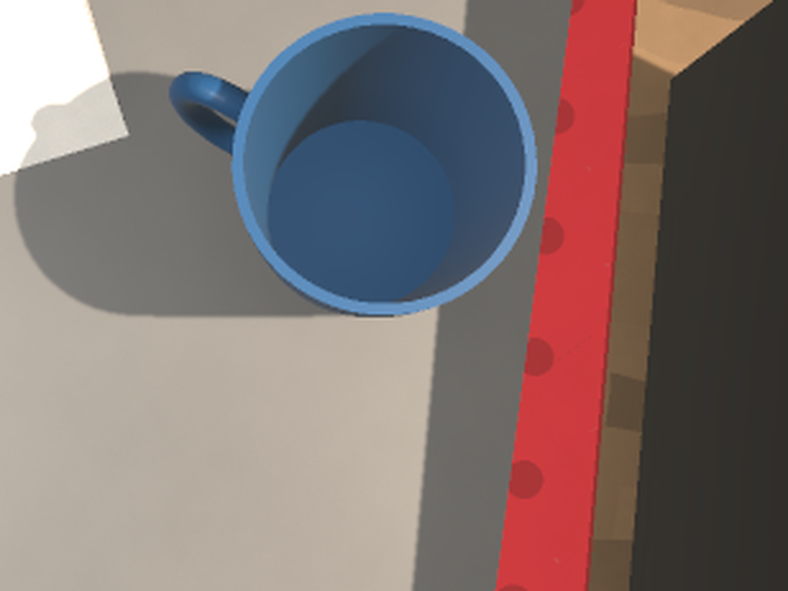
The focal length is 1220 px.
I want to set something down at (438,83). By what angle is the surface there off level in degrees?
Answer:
87 degrees.
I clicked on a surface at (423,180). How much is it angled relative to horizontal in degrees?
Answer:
0 degrees.
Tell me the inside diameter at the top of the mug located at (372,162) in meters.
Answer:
0.08 metres.
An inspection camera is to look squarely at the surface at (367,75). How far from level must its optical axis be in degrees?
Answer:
3 degrees.
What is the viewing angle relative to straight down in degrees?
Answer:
6 degrees.
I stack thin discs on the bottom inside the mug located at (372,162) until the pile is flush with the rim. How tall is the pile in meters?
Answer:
0.11 metres.
